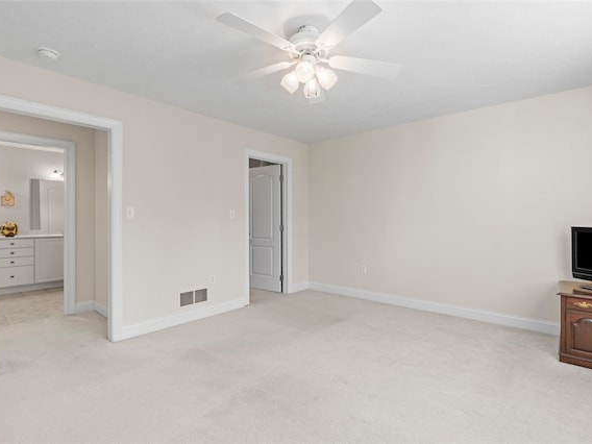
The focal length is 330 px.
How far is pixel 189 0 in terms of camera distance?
1968 millimetres

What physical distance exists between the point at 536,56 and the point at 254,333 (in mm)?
3562

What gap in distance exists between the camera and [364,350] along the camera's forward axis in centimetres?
305

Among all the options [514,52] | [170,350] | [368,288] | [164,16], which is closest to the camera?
[164,16]

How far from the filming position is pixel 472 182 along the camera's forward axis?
3982mm

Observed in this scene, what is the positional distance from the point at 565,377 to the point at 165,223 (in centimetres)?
396

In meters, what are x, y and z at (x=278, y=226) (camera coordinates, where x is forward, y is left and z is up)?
(5.49, 0.28, -0.08)

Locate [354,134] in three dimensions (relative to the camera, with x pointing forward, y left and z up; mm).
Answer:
(5085, -910, 1339)

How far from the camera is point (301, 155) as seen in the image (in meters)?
5.68

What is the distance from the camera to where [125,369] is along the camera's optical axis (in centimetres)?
272

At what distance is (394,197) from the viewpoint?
4.70 m

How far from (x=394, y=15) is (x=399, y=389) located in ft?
8.25

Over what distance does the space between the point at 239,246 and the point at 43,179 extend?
452cm

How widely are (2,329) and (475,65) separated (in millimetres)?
5408

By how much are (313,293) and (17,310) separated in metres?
4.10

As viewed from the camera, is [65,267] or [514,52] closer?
[514,52]

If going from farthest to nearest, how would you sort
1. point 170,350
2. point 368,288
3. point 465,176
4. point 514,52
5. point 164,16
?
point 368,288 → point 465,176 → point 170,350 → point 514,52 → point 164,16

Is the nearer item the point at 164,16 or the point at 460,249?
the point at 164,16

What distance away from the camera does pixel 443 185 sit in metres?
4.22

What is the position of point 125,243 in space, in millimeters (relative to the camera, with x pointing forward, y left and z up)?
(3484, 1757, -221)

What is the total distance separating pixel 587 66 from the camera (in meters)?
2.75

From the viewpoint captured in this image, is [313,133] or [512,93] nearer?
[512,93]

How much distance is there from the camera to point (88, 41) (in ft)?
8.00
